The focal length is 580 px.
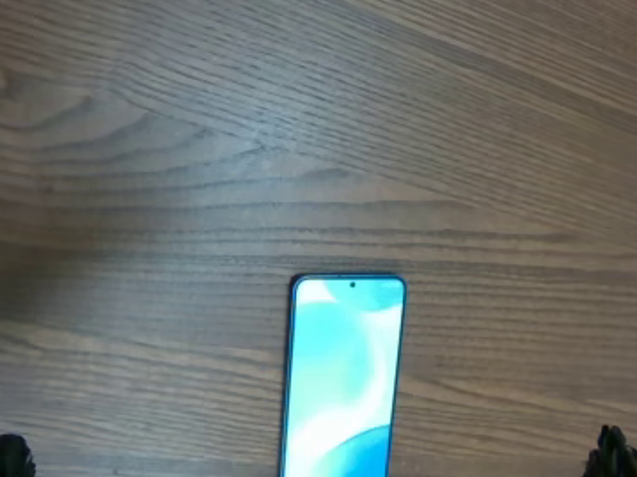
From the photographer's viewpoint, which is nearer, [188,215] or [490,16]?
[188,215]

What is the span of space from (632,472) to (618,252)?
39.9 cm

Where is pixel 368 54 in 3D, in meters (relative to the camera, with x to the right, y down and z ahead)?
(0.029, -0.109, 0.345)

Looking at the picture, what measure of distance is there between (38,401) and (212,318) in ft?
0.340

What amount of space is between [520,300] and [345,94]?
19.6 centimetres

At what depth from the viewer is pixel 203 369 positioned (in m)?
0.338

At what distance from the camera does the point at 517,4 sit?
1.233ft

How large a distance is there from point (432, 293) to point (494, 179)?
8.7 cm

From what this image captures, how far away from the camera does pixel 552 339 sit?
429 millimetres

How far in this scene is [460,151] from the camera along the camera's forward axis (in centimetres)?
37.7

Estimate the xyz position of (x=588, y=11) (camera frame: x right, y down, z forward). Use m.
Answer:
(0.183, -0.154, 0.396)

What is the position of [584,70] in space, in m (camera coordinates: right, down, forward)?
(0.184, -0.116, 0.402)

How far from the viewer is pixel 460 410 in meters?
0.409

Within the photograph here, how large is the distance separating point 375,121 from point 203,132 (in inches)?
4.10

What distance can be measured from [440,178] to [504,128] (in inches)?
2.26

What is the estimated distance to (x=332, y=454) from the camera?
36.8 cm

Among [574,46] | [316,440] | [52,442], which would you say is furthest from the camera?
[574,46]

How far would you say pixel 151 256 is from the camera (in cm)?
31.9

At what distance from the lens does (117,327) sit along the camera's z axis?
0.318 meters

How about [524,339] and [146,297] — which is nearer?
[146,297]

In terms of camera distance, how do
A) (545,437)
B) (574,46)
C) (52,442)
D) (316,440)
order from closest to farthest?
(52,442) < (316,440) < (574,46) < (545,437)

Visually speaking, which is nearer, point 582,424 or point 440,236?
point 440,236

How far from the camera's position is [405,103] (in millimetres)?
359
